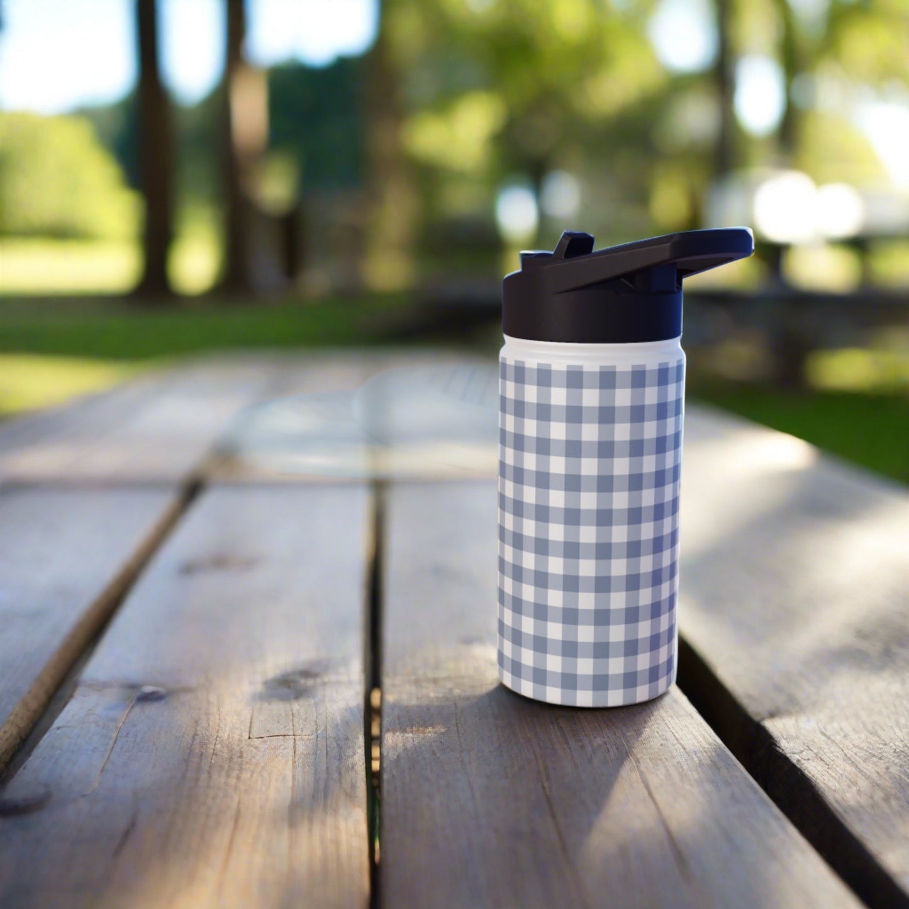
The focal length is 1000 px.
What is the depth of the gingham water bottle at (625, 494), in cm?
67.7
